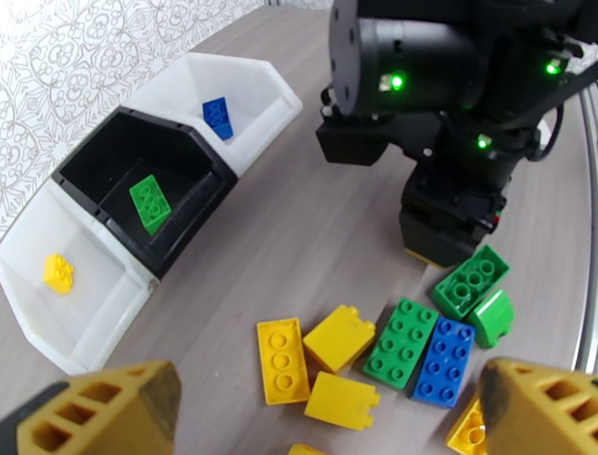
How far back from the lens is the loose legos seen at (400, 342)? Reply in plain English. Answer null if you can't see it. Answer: 22.7 cm.
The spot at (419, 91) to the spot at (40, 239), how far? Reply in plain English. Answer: The distance is about 39.1 cm.
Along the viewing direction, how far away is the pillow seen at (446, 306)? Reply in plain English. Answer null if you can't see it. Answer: null
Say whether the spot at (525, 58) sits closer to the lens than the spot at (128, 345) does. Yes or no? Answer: yes
